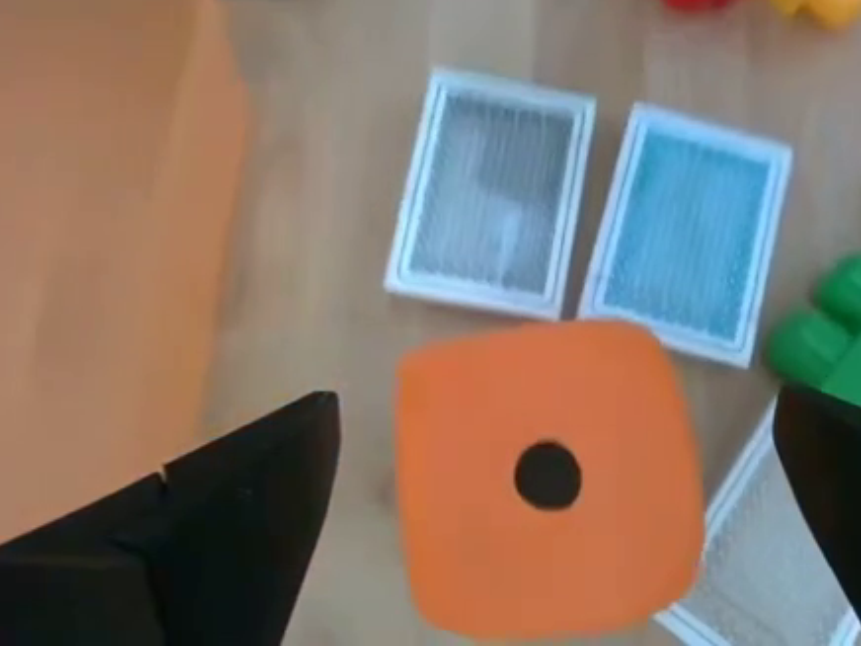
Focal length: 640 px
The TCP must translate sideways to align with the orange bin at (52,111), by 7.6 inches left.
Along the tool axis, the orange die sits beyond the tool tip by 1.6 inches.
To aim directly at the orange bin at (52,111), the end effector must shift, in its own camera frame, up.
The picture puts the orange bin at (52,111) at a depth of 10.3 inches.
